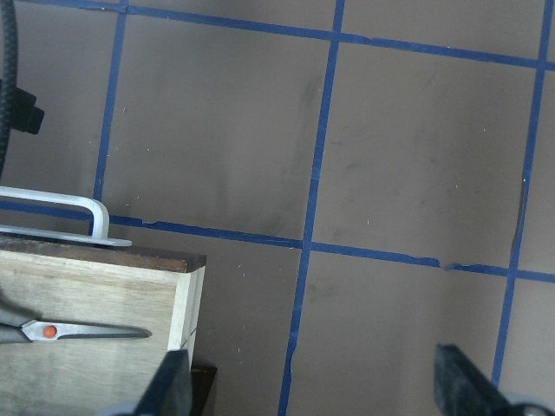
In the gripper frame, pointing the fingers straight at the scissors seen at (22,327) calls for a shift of 0.226 meters to the left and 0.057 meters down.
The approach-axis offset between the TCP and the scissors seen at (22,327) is 0.164 meters.
